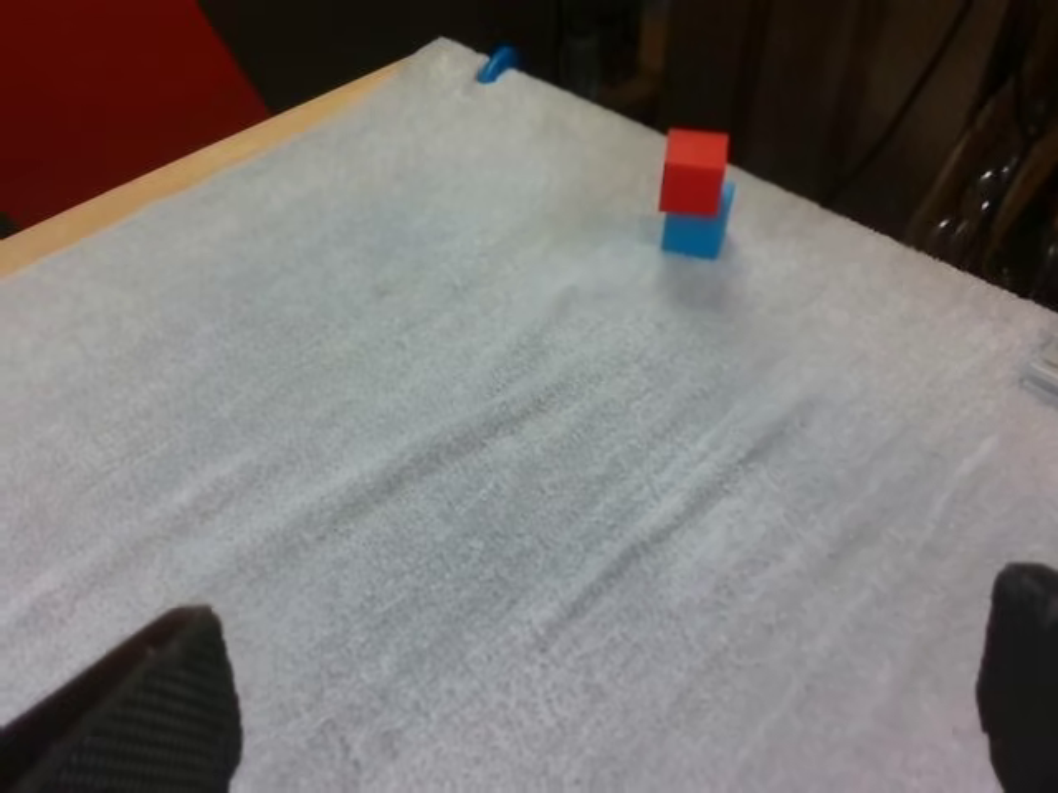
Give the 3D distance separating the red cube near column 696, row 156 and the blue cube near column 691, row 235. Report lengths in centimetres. 5.8 centimetres
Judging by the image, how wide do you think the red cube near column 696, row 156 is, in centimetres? 3.5 centimetres
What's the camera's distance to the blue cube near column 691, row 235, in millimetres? 651 millimetres
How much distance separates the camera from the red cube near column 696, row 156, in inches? 24.0 inches
